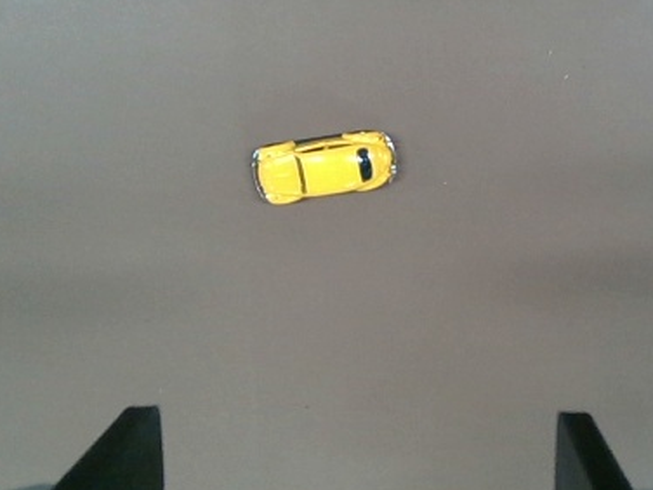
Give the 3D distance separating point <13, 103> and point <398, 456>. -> About 17.3 in apart.
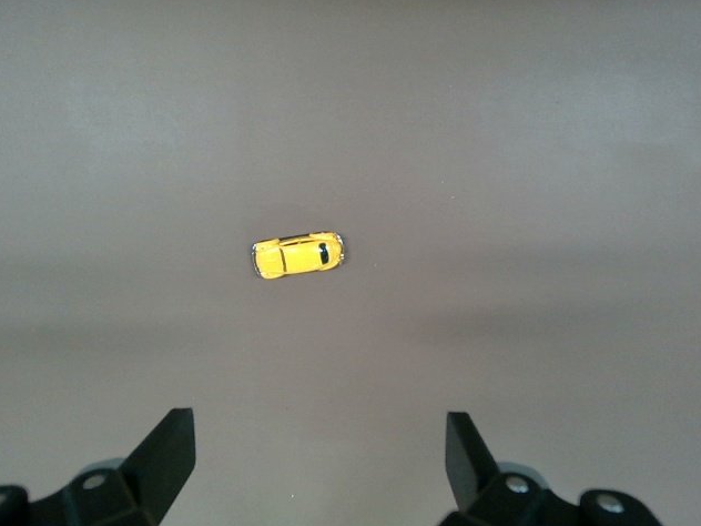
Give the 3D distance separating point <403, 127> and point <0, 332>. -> About 22.9 in apart.
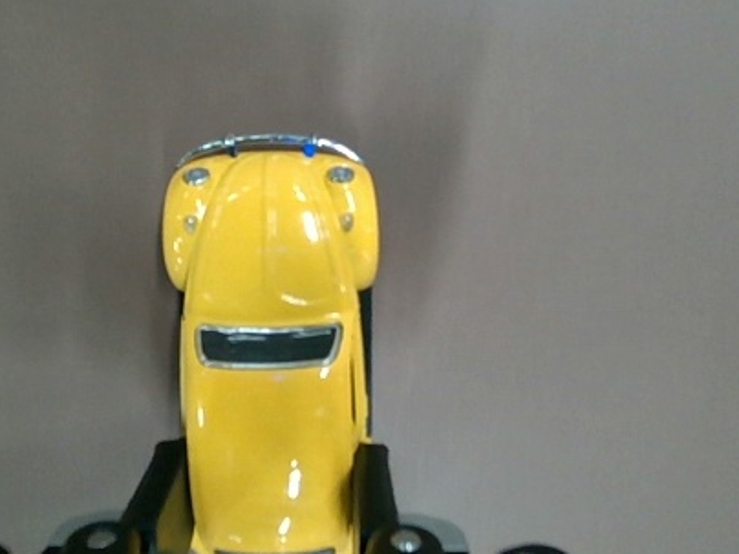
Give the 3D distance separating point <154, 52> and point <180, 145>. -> About 0.8 in apart.
